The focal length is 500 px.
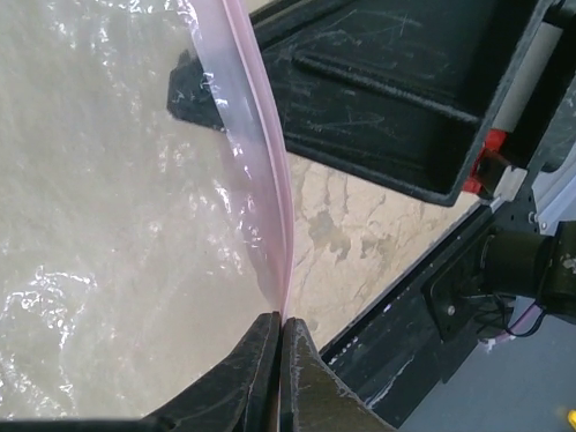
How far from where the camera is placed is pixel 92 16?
263mm

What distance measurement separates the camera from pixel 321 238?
374mm

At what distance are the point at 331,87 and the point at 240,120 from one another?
26 mm

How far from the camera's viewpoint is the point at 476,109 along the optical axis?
13.0cm

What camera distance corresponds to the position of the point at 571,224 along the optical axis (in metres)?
0.42

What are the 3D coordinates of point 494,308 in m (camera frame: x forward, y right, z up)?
(0.514, 0.219, -0.098)

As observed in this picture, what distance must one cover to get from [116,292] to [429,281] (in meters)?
0.28

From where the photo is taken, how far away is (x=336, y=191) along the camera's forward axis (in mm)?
379

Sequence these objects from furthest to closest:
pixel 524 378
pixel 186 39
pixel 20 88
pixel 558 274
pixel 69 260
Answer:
pixel 524 378 → pixel 558 274 → pixel 186 39 → pixel 69 260 → pixel 20 88

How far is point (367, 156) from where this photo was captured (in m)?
0.14

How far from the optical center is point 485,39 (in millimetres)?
128

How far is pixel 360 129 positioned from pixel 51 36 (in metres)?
0.19

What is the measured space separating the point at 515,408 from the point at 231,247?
0.46 metres

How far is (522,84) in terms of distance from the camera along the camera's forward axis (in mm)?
130

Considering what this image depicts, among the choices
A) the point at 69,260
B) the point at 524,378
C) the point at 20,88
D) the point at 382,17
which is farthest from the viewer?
the point at 524,378

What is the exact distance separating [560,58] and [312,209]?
9.76 inches

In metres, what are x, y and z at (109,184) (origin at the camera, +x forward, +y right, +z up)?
(0.276, -0.097, 0.017)

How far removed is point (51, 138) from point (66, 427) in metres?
0.25

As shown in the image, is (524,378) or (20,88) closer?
(20,88)

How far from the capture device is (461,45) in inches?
5.10

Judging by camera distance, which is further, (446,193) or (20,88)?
(20,88)

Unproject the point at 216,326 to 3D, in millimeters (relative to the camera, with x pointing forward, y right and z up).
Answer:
(324, -46, -72)

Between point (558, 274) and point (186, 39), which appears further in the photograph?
point (558, 274)
